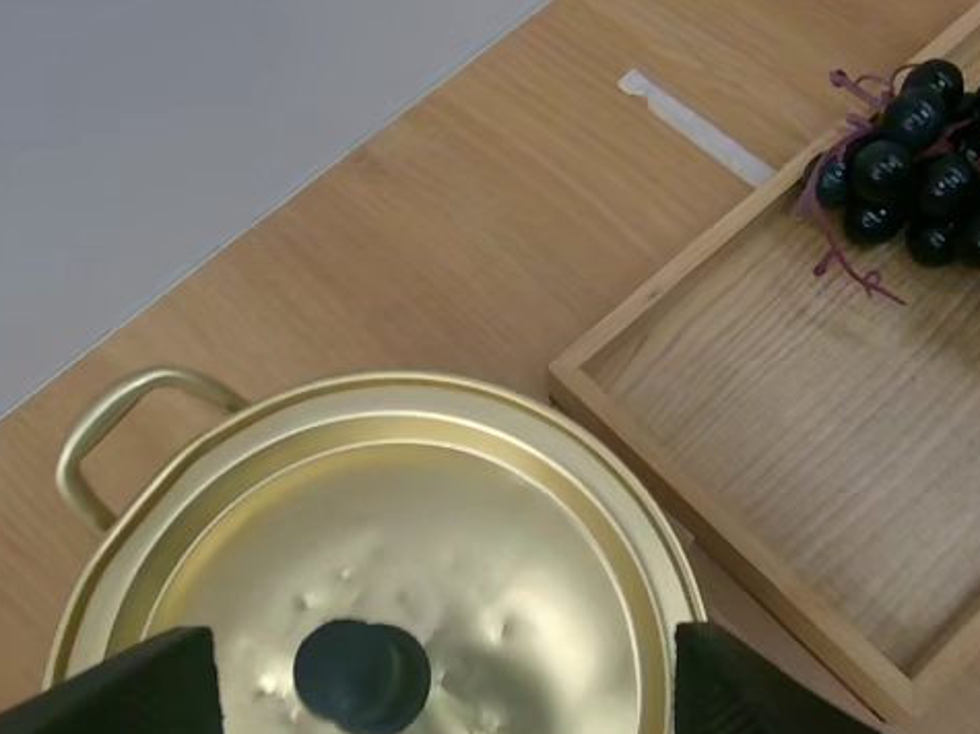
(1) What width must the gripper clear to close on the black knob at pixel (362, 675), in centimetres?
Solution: 3.3
